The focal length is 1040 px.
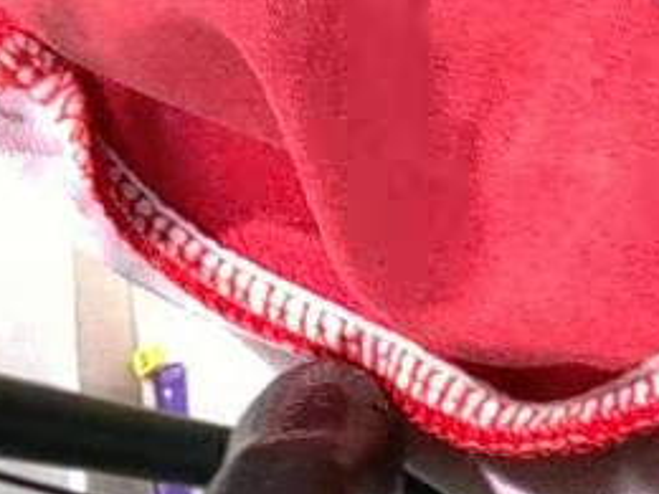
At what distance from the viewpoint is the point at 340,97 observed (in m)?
0.072

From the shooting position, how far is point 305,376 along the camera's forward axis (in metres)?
0.094

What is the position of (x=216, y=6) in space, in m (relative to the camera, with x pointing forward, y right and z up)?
(0.075, -0.007, 0.016)

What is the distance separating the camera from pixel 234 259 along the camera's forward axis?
0.098 m

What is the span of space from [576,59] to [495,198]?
0.011 metres

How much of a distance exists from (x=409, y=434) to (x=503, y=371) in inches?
0.58

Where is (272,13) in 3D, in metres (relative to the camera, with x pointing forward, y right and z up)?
(0.072, -0.003, 0.015)

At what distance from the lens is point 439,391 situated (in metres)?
0.083

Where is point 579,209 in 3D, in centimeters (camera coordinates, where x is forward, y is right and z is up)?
(6.6, 1.6, 0.3)

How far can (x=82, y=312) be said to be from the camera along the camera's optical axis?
100.8cm

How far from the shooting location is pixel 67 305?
1004 millimetres

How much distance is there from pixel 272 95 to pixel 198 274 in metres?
0.030

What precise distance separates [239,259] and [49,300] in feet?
3.052

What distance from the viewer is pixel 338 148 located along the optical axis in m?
0.073

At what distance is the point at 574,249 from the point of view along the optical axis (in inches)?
2.62

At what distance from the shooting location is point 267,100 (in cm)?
7.5

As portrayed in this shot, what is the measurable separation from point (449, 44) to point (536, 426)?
2.8 cm
